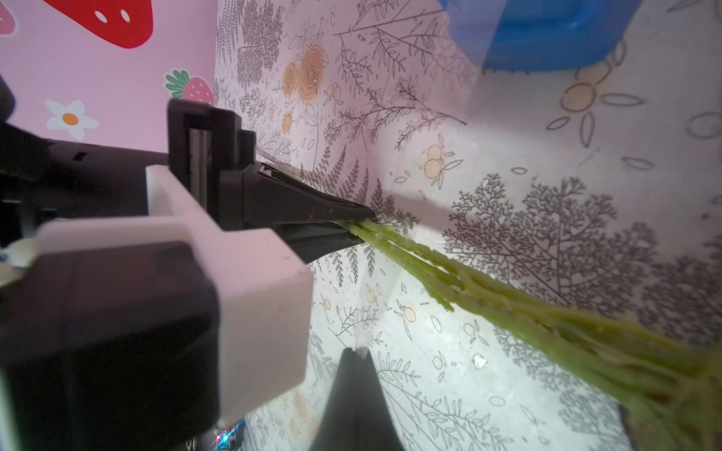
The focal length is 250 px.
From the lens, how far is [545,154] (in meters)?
0.10

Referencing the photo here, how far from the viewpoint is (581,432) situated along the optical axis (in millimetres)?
93

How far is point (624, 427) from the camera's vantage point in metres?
0.09

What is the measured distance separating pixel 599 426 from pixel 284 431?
31.1cm

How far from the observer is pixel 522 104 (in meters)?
0.10

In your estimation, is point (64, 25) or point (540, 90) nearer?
point (540, 90)

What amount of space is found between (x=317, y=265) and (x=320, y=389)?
0.350 ft

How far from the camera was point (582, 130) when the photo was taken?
90mm

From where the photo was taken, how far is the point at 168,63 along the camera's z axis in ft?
1.59

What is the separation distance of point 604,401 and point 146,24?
702mm

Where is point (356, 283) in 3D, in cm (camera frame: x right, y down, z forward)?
(0.0, 4.2, 18.6)

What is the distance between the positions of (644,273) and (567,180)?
0.04 metres

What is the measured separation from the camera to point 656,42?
76 millimetres

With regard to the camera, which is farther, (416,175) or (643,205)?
(416,175)

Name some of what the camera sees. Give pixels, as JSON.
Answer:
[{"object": "clear tape strip", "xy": [472, 46]}]

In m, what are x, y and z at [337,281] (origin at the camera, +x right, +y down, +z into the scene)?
(-0.016, 0.045, 0.205)

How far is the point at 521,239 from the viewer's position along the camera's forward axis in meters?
0.10
